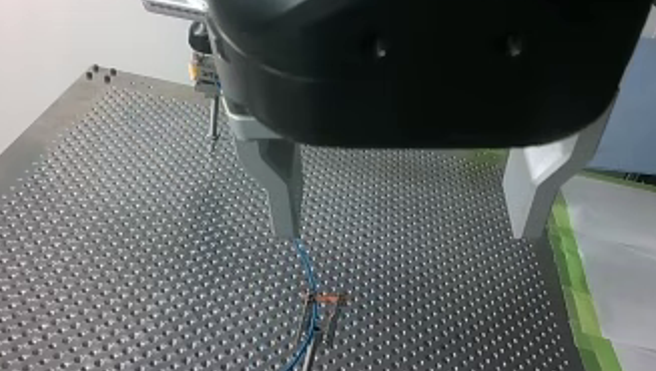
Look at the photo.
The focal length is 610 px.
I want to know how far the surface at (51, 97) is from the camera.
[a] 661.9 centimeters [b] 171.8 centimeters [c] 337.3 centimeters
[b] 171.8 centimeters
Is the surface at (59, 205) out past 170 centimeters from the camera?
[a] No [b] Yes
[a] No
What depth would a depth sensor at the camera report for the surface at (243, 359)?
[a] 64.5 centimeters [b] 98.6 centimeters
[a] 64.5 centimeters
Is the surface at (352, 257) set back farther from the camera than the surface at (25, 81)?
[a] Yes [b] No
[b] No
Depth of the surface at (193, 235) from the viewer?
[a] 46.4 centimeters [b] 79.1 centimeters
[b] 79.1 centimeters
depth of the surface at (209, 115)
[a] 22.2 centimeters [b] 105.1 centimeters [c] 48.3 centimeters
[b] 105.1 centimeters
